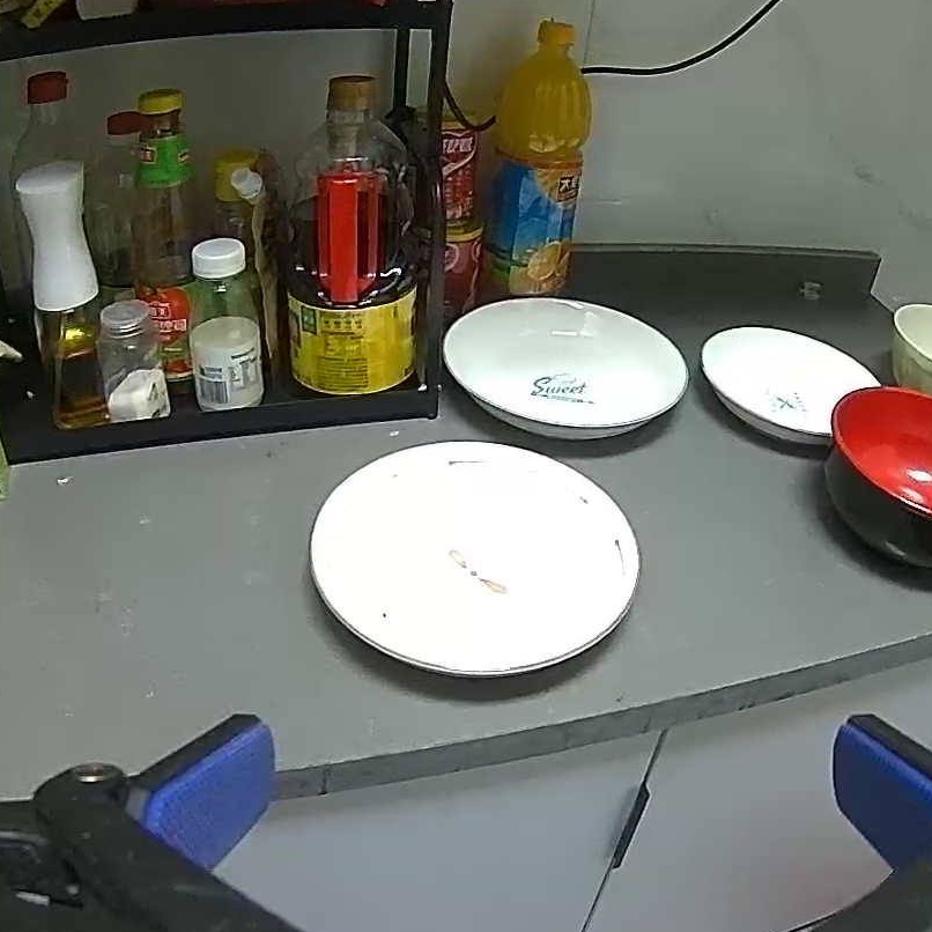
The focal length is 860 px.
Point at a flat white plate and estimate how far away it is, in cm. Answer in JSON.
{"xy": [476, 556], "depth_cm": 53.5}
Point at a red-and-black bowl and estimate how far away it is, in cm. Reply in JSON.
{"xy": [927, 478], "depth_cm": 63.0}
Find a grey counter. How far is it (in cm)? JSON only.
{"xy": [104, 603], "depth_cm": 46.8}
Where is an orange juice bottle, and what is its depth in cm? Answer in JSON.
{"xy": [538, 163], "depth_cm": 66.7}
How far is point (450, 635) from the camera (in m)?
0.48
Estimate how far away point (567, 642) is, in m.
0.47
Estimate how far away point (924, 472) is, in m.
0.63
